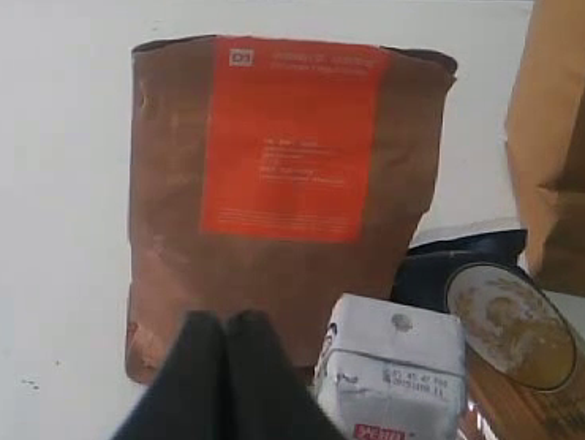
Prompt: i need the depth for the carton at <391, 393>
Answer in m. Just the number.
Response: 0.261

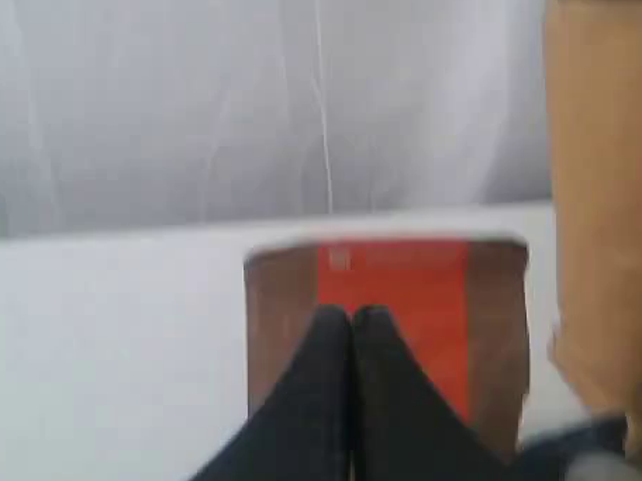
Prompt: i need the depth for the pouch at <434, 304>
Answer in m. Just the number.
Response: 0.302

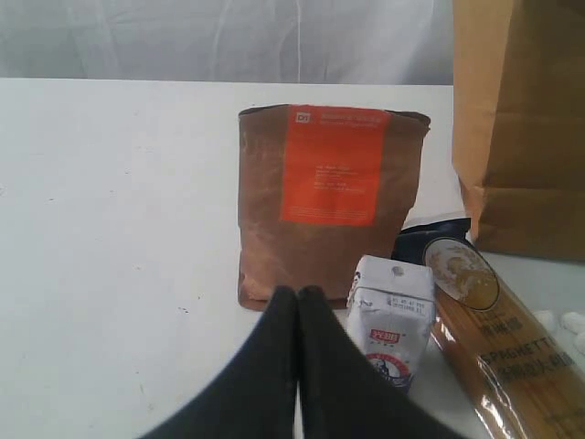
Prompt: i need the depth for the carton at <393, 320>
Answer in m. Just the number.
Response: 0.252

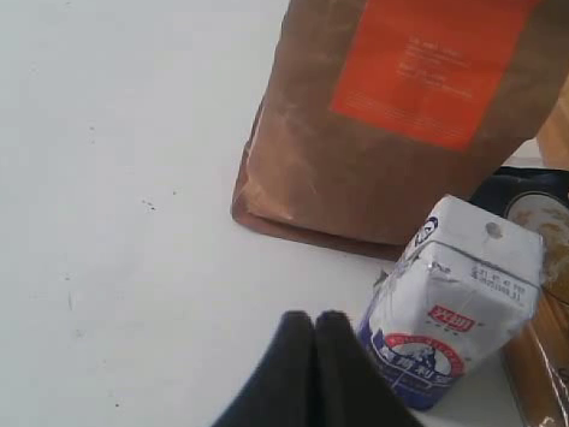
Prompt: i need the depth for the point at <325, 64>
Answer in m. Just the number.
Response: 0.250

